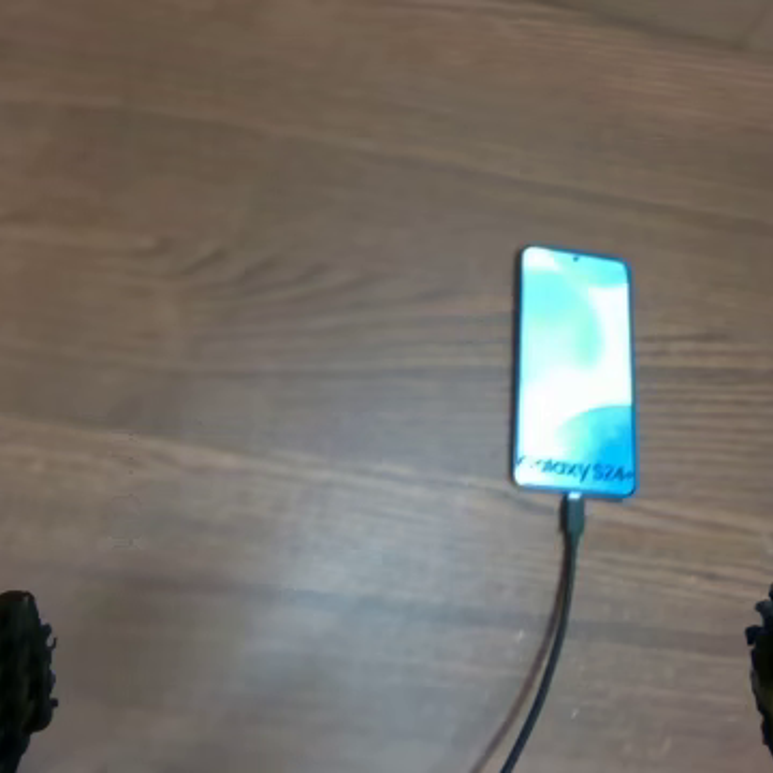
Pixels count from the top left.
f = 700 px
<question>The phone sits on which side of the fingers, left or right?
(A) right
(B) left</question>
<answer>A</answer>
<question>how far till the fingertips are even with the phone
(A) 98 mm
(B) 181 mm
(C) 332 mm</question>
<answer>C</answer>
